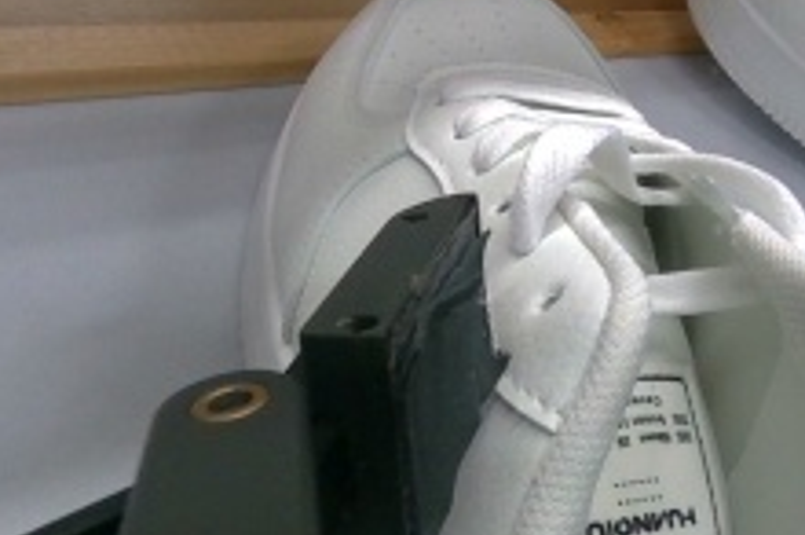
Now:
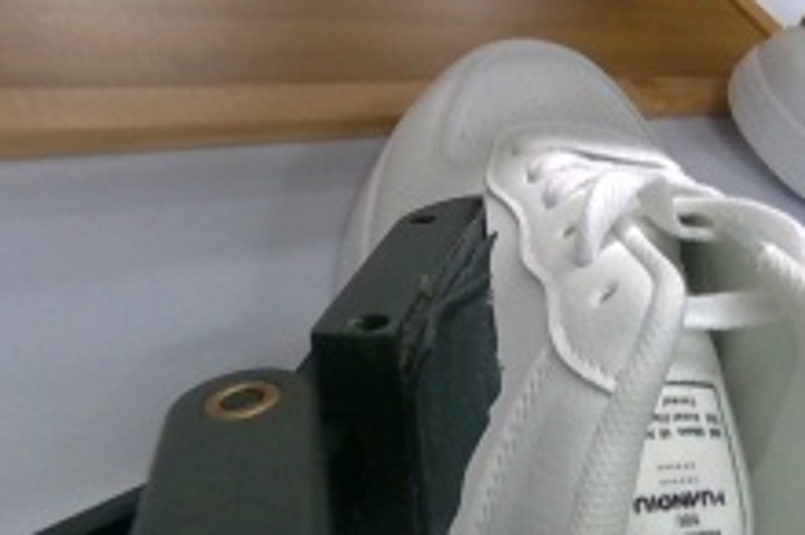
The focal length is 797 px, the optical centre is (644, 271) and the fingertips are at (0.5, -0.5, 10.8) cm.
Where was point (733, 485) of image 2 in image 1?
[706, 499]
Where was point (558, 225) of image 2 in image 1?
[490, 198]
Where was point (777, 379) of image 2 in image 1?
[757, 371]
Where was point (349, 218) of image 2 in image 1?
[259, 181]
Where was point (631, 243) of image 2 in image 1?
[580, 228]
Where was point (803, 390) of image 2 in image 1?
[787, 385]
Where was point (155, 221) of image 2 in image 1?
[27, 188]
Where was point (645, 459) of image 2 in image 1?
[601, 477]
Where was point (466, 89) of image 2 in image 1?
[390, 26]
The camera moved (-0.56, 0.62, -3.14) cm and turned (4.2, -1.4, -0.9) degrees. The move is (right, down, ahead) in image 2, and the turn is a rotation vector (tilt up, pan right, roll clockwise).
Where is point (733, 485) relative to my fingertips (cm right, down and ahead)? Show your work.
In image 1: (706, 499)
Lens distortion: small
Without the rotation = (706, 499) rotated by (-4.2, 1.4, 0.9) degrees = (723, 565)
Disparity in y = 565 − 485 = 80 px
Pixels from centre = 565 − 271 = 294 px
Depth = (focal length × move down − pixels from centre × move ahead) ÷ disparity = (797 × 0.62 − 294 × (-3.14)) ÷ 80 = (494.14 − (-923.16)) ÷ 80 = 1417.3 ÷ 80 = 17.7 cm
Right of the camera = (x − centre x) × depth ÷ focal length = (733 − 644) × 17.7 ÷ 797 = 2.0 cm
Down from the camera = (y − centre y) × depth ÷ focal length = (485 − 271) × 17.7 ÷ 797 = 4.8 cm
Offset = (right, down, depth) − fingertips = (2.0, 4.8, 17.7) − (0.5, -0.5, 10.8) = (1.5, 5.3, 6.9) cm
Would the fingertips close on that exact spot? no
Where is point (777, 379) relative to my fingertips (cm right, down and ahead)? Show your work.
In image 1: (757, 371)
Lens distortion: small
Without the rotation = (757, 371) rotated by (-4.2, 1.4, 0.9) degrees = (776, 433)
Disparity in y = 433 − 379 = 54 px
Pixels from centre = 433 − 271 = 162 px
Depth = (focal length × move down − pixels from centre × move ahead) ÷ disparity = (797 × 0.62 − 162 × (-3.14)) ÷ 54 = (494.14 − (-508.68)) ÷ 54 = 1002.82 ÷ 54 = 18.6 cm
Right of the camera = (x − centre x) × depth ÷ focal length = (777 − 644) × 18.6 ÷ 797 = 3.1 cm
Down from the camera = (y − centre y) × depth ÷ focal length = (379 − 271) × 18.6 ÷ 797 = 2.5 cm
Offset = (right, down, depth) − fingertips = (3.1, 2.5, 18.6) − (0.5, -0.5, 10.8) = (2.6, 3.0, 7.8) cm
Would the fingertips close on that exact spot? no
